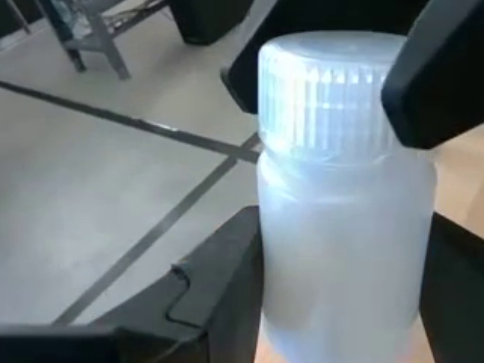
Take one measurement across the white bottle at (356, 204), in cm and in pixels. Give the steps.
Real size ~ 3.1 cm
Opposite edges: (260, 204), (433, 204)
Apparent size = 433 - 260 = 173 px
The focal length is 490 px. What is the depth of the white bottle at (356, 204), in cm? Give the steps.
Depth = focal length * real size / apparent size = 490 * 3.1 / 173 = 8.8 cm
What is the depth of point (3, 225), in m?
2.294
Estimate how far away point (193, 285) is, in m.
0.069
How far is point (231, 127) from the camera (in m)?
2.456
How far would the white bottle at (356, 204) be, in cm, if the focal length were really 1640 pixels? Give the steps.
Depth = focal length * real size / apparent size = 1640 * 3.1 / 173 = 29.4 cm
